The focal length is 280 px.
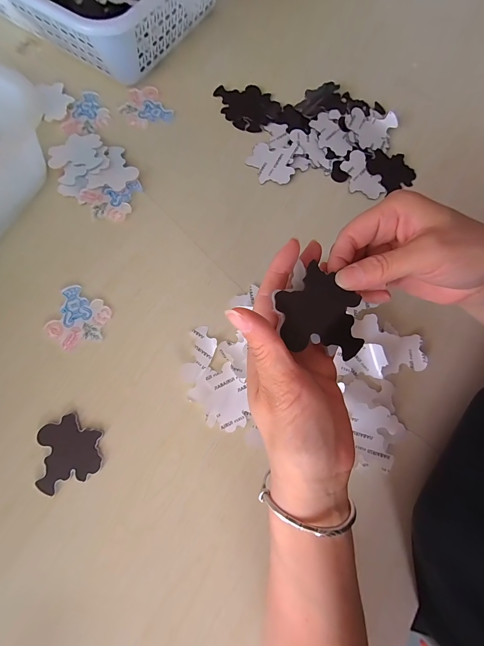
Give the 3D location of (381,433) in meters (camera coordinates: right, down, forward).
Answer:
(0.134, 0.106, 0.268)

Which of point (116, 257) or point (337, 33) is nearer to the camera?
point (116, 257)

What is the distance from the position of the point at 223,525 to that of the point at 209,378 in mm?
134

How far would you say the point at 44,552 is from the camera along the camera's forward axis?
247 mm

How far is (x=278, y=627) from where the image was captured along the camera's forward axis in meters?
0.167

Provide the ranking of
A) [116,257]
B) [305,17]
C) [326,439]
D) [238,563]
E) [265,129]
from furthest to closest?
[305,17]
[265,129]
[116,257]
[238,563]
[326,439]

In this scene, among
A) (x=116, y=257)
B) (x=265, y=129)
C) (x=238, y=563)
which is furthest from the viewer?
(x=265, y=129)

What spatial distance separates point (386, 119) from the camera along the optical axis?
13.97 inches

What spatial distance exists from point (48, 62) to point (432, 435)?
2.188 feet

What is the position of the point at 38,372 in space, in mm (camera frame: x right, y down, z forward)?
(-208, 50, 285)

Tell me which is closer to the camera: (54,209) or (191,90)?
(54,209)

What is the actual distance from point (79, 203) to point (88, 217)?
2.3cm

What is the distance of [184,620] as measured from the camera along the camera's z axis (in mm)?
242

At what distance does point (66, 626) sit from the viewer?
0.238 metres

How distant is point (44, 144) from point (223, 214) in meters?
0.237

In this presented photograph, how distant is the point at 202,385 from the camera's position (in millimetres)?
279

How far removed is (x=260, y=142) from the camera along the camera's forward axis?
352 millimetres

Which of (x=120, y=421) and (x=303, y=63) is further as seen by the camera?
(x=303, y=63)

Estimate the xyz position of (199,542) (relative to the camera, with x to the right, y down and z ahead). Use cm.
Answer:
(-3.9, 20.0, 25.4)

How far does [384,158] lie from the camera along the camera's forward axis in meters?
0.345

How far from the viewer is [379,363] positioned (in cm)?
27.6

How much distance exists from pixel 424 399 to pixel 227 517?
23.0cm

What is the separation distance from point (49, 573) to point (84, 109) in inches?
20.06
